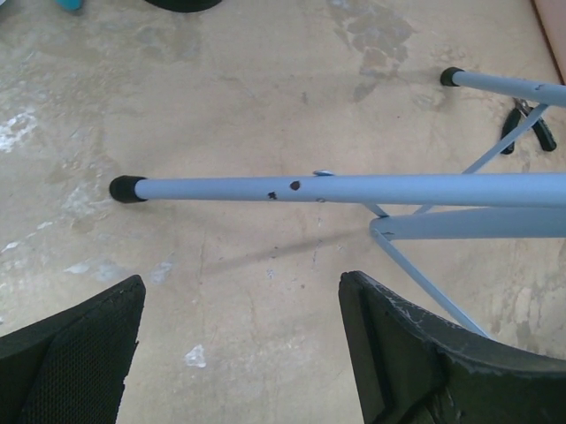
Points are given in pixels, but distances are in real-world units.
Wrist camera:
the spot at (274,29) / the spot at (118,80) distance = 6 in
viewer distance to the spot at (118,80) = 11 in
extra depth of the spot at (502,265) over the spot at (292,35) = 4 in
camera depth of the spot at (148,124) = 11 in
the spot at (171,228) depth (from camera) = 11 in
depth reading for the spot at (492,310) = 16 in
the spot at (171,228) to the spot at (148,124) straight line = 3 in
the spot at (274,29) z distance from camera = 13 in
